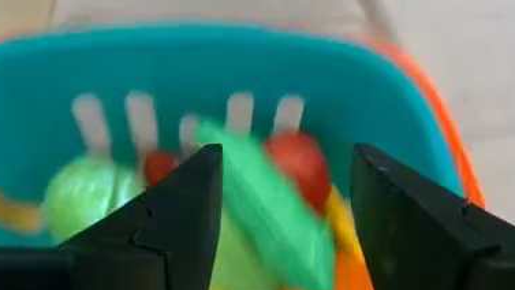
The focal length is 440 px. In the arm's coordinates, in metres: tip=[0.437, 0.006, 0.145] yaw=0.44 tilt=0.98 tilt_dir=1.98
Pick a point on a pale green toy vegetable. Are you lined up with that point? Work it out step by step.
Pale green toy vegetable: at (276, 219)
Where the gripper would land if it went straight down: (260, 278)
Offset right in the image ≈ 0.006 m
Offset up in the image ≈ 0.020 m
Image right, in the arm's axes = (cos(yaw), sin(yaw)) = (cos(0.44), sin(0.44)) = (0.905, 0.426)
Image up, in the arm's axes = (-sin(yaw), cos(yaw)) = (-0.426, 0.905)
Move = offset right * image right + offset up * image up = 0.006 * (0.905, 0.426) + 0.020 * (-0.426, 0.905) = (-0.003, 0.021) m
Goal = tip + move = (0.437, 0.006) + (-0.003, 0.021) = (0.434, 0.027) m
Distance to move = sqrt((-0.003)^2 + 0.021^2) = 0.021 m
Lined up (within 0.02 m)? 0.021 >= 0.02, so no
